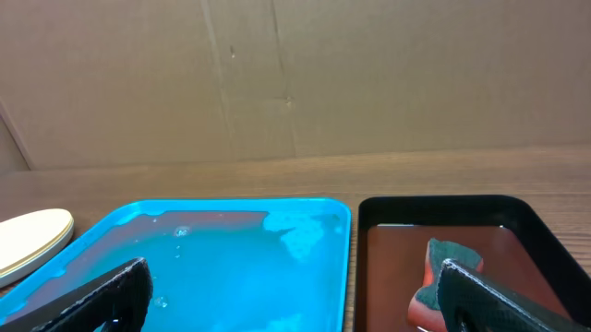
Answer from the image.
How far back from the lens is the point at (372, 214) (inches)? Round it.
Along the camera's viewing axis, the point at (372, 214) is 16 in out.
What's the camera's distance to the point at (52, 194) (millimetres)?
The distance between the lens and the point at (52, 194) is 687 mm.
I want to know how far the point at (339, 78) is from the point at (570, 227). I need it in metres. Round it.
The distance from the point at (339, 78) to the point at (570, 227) is 0.41 m.
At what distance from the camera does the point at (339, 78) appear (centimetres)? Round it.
The point at (339, 78) is at a depth of 58 cm.
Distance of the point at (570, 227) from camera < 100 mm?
no
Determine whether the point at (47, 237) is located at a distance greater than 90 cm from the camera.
no
